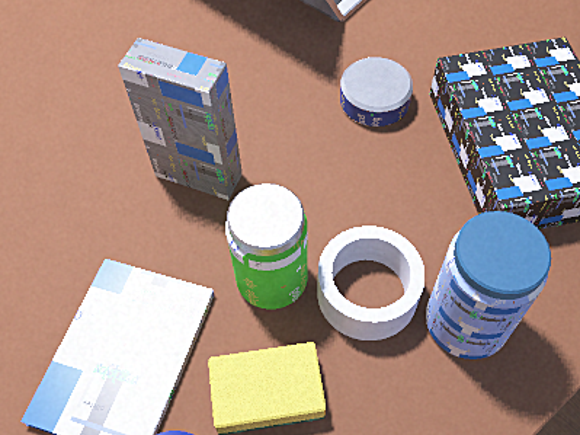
am i right that the book at x=119, y=360 is further from camera than the can at x=375, y=92
Options: No | Yes
No
Depth estimate for the box at x=183, y=115, please.
Options: 1.169 meters | 3.858 meters | 0.643 meters | 2.124 meters
0.643 meters
How far does the spot at x=297, y=35 lie from the point of view of this shot?
Options: 3.769 meters | 0.879 meters | 1.820 meters | 0.425 meters
0.879 meters
What is the true 3D distance from the book at x=119, y=360 to the can at x=375, y=92?
Options: 0.407 meters | 0.266 meters
0.407 meters
